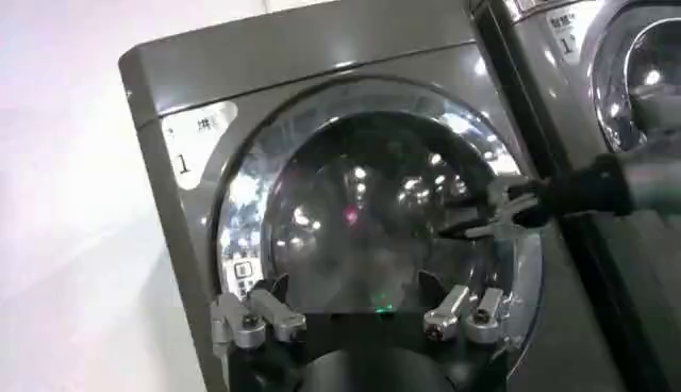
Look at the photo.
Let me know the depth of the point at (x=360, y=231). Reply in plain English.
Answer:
The distance between the lens and the point at (x=360, y=231) is 58.4 centimetres.
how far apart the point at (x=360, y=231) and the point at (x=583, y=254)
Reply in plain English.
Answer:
A string stretched from the point at (x=360, y=231) to the point at (x=583, y=254) would measure 43.7 centimetres.
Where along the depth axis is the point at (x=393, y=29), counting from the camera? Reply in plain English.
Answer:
In this image, the depth of the point at (x=393, y=29) is roughly 65.1 centimetres.
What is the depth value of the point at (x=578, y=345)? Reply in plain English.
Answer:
The distance from the camera to the point at (x=578, y=345) comes out to 57.8 centimetres.
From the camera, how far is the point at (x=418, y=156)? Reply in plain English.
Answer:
The estimated depth of the point at (x=418, y=156) from the camera is 62.5 centimetres.
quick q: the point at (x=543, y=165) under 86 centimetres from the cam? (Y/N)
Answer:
Y
